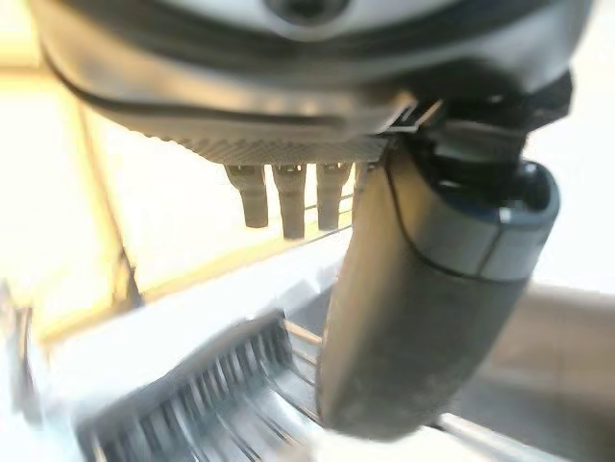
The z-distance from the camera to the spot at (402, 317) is 61mm.
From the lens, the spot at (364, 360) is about 72mm away.
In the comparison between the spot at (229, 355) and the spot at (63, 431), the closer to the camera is the spot at (63, 431).
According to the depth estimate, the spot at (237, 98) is 50mm from the camera.
